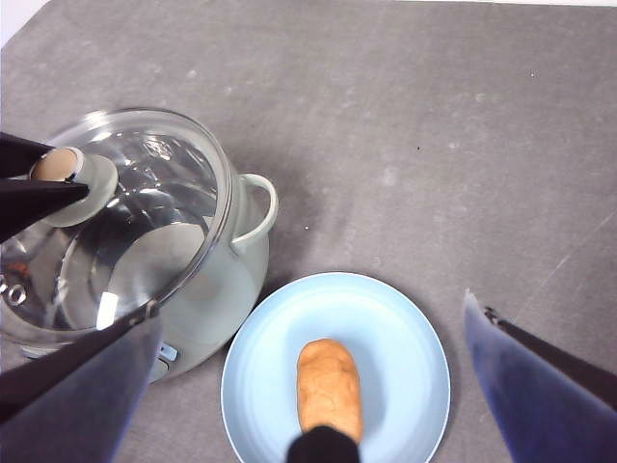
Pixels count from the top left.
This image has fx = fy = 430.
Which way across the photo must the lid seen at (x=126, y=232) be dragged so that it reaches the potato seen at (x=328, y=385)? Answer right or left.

right

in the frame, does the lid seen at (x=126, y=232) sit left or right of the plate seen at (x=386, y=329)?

left

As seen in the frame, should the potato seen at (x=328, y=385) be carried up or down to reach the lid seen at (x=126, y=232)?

up

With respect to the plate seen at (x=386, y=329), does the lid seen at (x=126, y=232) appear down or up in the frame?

up

